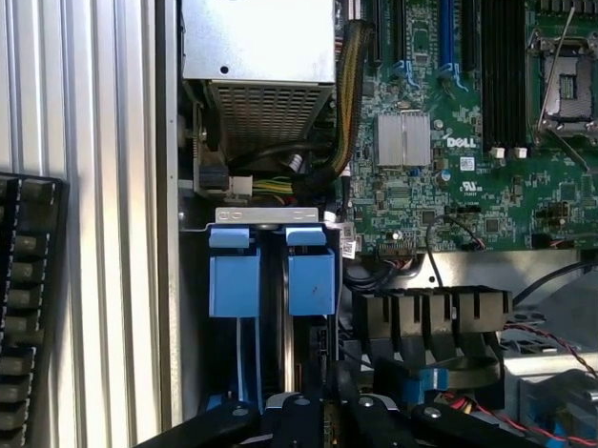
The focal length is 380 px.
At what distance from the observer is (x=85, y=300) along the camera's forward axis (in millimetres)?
299

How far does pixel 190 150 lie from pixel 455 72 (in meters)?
0.23

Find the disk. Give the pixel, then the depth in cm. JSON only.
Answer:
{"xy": [313, 280], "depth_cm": 16.1}

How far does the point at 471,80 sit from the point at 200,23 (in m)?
0.25

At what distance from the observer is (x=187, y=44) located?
147 mm

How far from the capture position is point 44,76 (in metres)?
0.29

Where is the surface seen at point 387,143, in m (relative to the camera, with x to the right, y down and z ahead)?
(0.070, -0.064, 0.297)

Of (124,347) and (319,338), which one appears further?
(124,347)

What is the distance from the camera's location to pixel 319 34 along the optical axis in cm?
15.4

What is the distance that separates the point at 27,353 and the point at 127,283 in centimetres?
8.1

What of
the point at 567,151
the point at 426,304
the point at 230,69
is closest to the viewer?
the point at 230,69

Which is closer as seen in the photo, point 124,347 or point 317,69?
point 317,69

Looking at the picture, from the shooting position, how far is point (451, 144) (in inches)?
12.32

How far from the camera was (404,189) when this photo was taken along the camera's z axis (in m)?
0.31

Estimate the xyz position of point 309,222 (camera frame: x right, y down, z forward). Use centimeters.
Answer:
(0.5, -0.1, 16.2)

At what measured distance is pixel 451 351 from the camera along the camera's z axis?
232 mm

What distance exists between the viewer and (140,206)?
0.30m

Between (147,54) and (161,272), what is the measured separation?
237 mm
